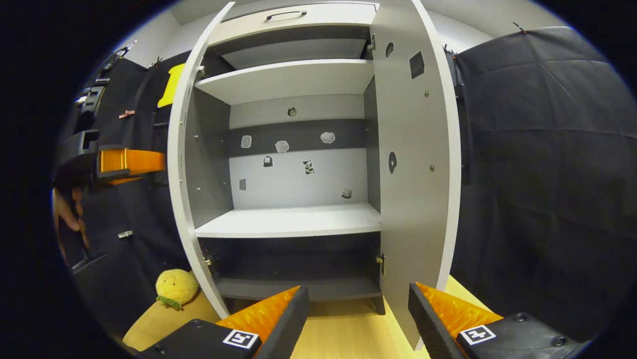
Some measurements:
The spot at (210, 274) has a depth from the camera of 0.459 metres.
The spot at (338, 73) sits 0.500 metres from the camera.
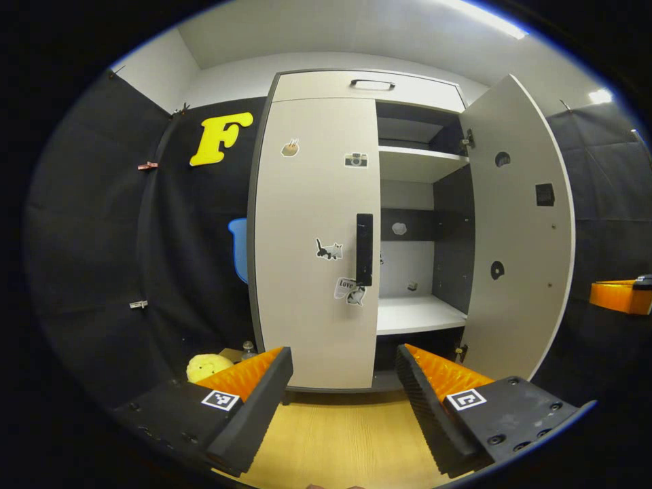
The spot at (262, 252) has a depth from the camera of 0.431 metres.
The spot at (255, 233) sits 0.429 metres from the camera.
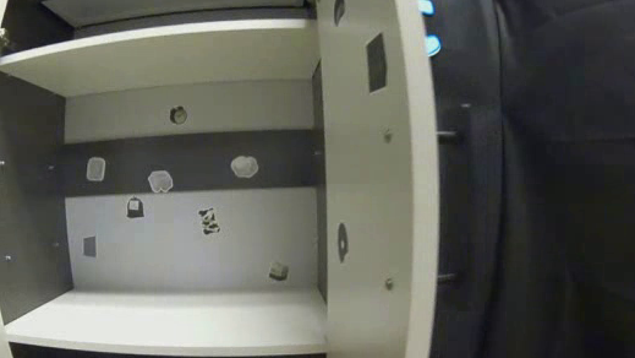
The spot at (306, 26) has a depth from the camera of 0.489 metres.
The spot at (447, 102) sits 1.005 metres from the camera.
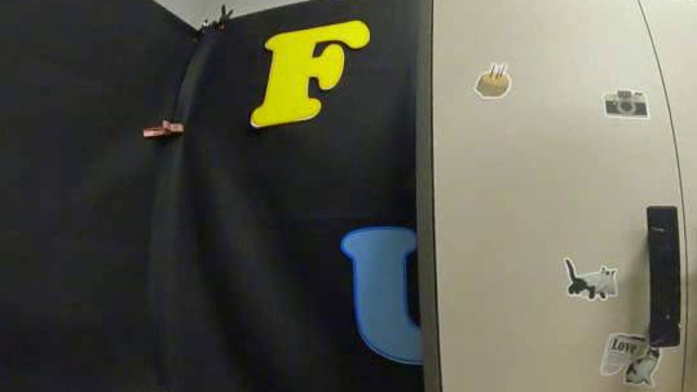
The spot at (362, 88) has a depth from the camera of 0.920 metres.
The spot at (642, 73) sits 0.351 metres from the camera.
